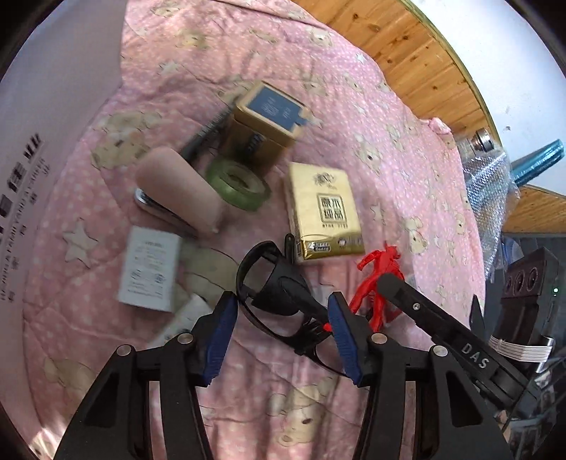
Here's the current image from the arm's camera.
For the surface at x=166, y=116 versus the surface at x=455, y=229, the deeper object is the surface at x=455, y=229.
Of the pink bedspread at pixel x=354, y=106 and the black sunglasses at pixel x=272, y=283, the lower depth value goes to the black sunglasses.
The estimated depth of the surface at x=298, y=114 from the camera is 13.6 cm.
In the comparison between the surface at x=186, y=146 and the surface at x=401, y=239, the closer to the camera is the surface at x=186, y=146.
The range from the camera to the surface at x=361, y=280 is 19.0 cm.
From the lens, the surface at x=204, y=260 is about 13.0 cm away.
